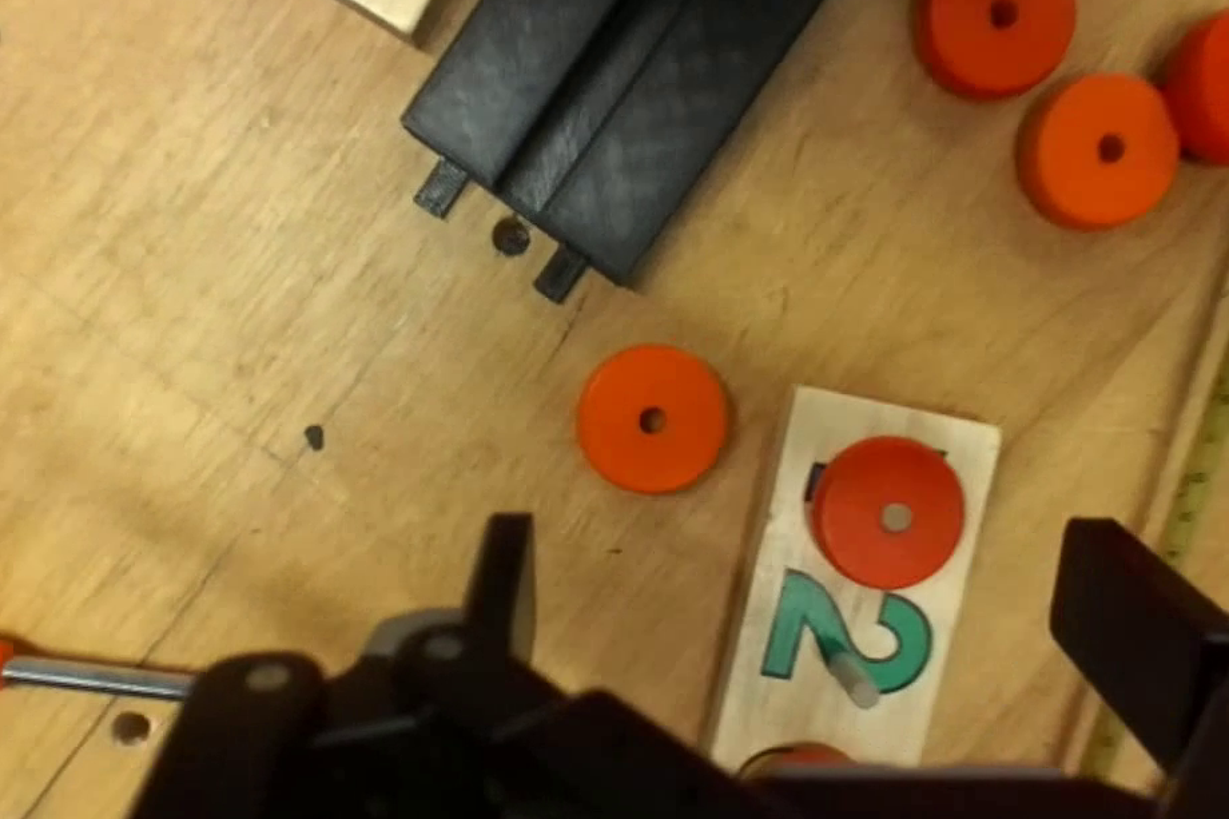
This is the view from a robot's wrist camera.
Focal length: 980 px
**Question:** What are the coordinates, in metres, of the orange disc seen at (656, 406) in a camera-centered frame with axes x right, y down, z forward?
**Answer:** (0.010, -0.003, 0.239)

